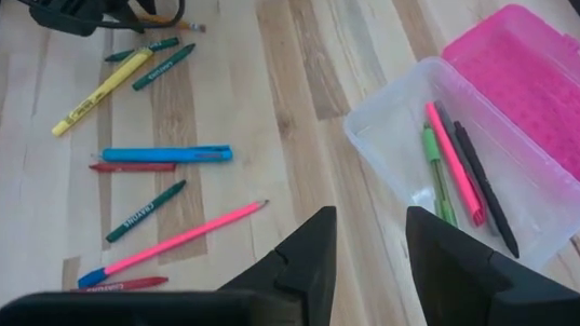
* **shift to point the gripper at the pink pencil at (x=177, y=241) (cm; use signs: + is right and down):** [-16.3, 13.2]
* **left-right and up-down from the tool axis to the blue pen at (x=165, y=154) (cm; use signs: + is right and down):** [-18.7, 6.4]
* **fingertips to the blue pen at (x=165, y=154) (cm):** 31.2
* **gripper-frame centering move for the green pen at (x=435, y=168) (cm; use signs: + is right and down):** [8.8, 7.7]
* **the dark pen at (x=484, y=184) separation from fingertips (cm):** 26.7
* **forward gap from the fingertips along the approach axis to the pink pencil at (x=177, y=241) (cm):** 18.6
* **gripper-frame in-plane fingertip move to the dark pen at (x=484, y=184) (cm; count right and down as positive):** [13.1, 8.6]
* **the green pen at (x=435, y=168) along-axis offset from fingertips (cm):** 23.4
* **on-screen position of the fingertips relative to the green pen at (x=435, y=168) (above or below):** below
